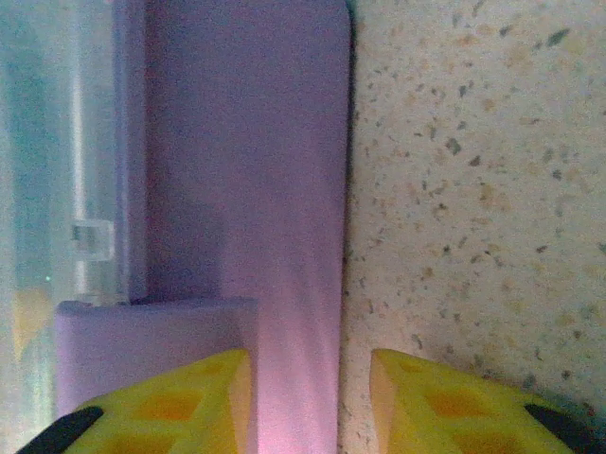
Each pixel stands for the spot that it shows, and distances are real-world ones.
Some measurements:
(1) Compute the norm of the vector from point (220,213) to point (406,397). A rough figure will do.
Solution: roughly 0.07 m
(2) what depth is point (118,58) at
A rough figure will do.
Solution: roughly 0.09 m
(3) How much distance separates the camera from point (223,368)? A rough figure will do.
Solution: roughly 0.08 m
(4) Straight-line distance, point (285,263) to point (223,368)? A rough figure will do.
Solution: roughly 0.05 m
